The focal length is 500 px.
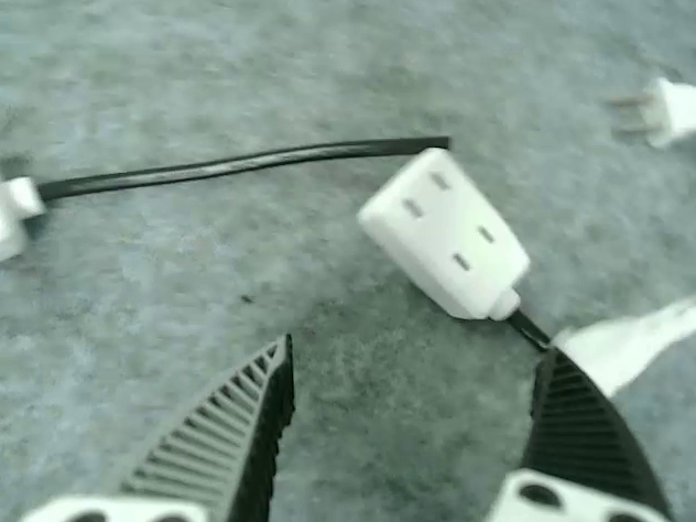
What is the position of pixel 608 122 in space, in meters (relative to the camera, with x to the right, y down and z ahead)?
(0.100, -0.053, 0.192)

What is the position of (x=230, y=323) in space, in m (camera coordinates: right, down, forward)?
(-0.037, 0.019, 0.155)

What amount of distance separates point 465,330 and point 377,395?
0.120 ft

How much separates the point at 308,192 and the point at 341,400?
0.069 m

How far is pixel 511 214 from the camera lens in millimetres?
177

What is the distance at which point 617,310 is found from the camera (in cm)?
17.6

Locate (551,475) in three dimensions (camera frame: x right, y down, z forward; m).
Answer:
(0.033, 0.035, 0.082)

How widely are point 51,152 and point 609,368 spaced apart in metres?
0.193

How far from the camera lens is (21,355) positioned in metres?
0.145

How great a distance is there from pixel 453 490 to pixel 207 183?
0.409 ft

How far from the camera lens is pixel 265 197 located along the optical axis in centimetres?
16.6

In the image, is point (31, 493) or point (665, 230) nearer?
point (31, 493)

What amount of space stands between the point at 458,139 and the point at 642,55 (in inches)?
3.54

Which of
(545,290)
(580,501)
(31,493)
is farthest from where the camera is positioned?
(545,290)

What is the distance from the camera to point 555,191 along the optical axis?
7.17 inches

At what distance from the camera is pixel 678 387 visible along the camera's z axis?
6.81 inches

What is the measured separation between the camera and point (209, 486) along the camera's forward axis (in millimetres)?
78

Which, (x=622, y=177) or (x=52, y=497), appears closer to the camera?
(x=52, y=497)

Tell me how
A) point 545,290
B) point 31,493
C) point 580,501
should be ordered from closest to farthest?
1. point 580,501
2. point 31,493
3. point 545,290

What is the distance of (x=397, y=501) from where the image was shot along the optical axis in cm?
15.1

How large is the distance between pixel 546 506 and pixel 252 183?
0.127 metres

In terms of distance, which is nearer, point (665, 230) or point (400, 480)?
point (400, 480)

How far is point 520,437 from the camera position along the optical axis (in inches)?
6.34
